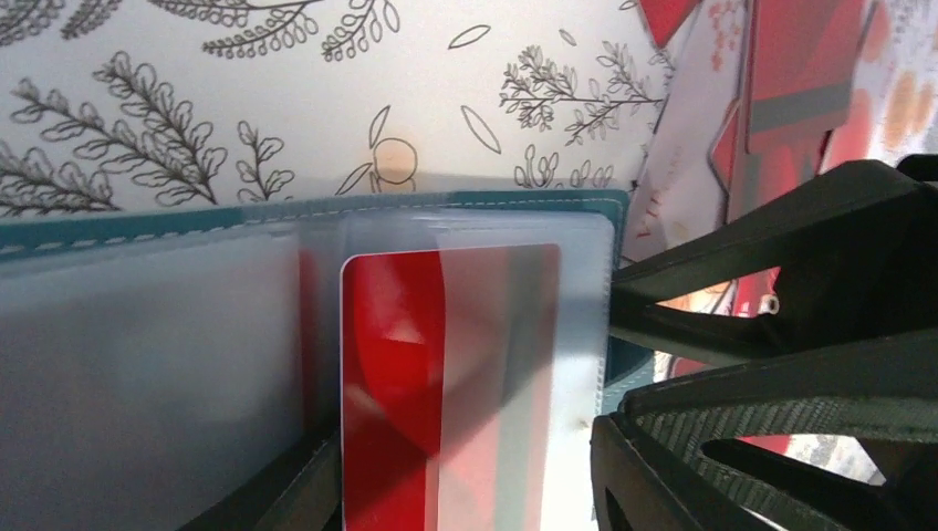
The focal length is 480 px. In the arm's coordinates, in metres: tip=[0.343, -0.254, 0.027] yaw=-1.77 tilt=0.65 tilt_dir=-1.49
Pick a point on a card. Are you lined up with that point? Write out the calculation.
Card: at (447, 310)
Spot straight below the gripper: (464, 424)
Error right in the picture ≈ -0.003 m
Error up in the picture ≈ 0.027 m
Picture right, in the arm's axes = (cos(yaw), sin(yaw)) = (cos(-1.77), sin(-1.77)) = (-0.198, -0.980)
Picture up, in the arm's axes = (-sin(yaw), cos(yaw)) = (0.980, -0.198)
Move = error right × picture right + error up × picture up = -0.003 × (-0.198, -0.980) + 0.027 × (0.980, -0.198) = (0.027, -0.002) m
New position = tip + move = (0.343, -0.254) + (0.027, -0.002) = (0.370, -0.256) m
Distance to move = √(0.027² + (-0.002)²) = 0.027 m
Lined up (within 0.02 m)? 0.027 ≥ 0.02, so no
